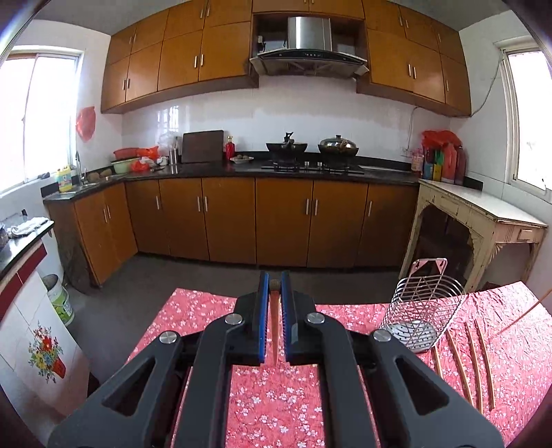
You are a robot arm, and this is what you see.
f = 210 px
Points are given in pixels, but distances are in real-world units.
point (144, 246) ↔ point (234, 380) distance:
5.8 ft
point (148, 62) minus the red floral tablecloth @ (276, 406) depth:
3.2 ft
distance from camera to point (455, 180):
4.5 ft
